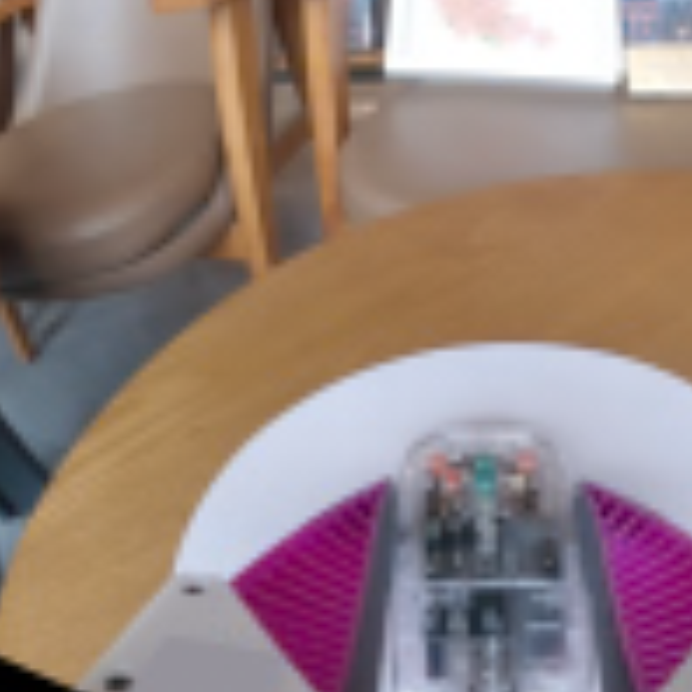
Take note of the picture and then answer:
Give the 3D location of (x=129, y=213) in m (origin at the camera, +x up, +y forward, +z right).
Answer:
(0.132, 0.622, -0.239)

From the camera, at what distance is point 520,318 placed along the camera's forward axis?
28.0cm

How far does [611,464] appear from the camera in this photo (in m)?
0.215

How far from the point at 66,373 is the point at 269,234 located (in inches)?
23.06

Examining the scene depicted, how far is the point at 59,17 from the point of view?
88.1 cm

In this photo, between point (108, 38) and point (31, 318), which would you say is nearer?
point (108, 38)

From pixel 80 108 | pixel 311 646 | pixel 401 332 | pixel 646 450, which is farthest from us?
pixel 80 108

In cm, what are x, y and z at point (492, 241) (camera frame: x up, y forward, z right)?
(5.7, 32.3, 7.9)

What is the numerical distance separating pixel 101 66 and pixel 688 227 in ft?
3.150

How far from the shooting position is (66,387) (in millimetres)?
1067

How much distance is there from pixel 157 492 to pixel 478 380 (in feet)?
0.474

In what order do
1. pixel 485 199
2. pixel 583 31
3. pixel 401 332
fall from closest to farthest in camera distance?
pixel 401 332, pixel 485 199, pixel 583 31

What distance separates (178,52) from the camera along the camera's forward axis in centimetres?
88.6

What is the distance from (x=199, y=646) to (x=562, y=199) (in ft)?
1.070

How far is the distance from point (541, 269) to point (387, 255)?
8.3 centimetres

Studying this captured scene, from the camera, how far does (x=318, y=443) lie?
0.247m

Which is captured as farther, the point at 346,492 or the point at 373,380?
the point at 373,380

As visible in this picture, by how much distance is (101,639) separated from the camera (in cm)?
19.7

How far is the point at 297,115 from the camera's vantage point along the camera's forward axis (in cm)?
102.7

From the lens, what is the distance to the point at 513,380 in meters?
0.252

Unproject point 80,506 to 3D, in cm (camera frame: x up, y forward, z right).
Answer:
(-7.2, 24.1, -11.8)

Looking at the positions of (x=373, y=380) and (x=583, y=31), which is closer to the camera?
(x=373, y=380)

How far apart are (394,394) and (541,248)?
0.124 m
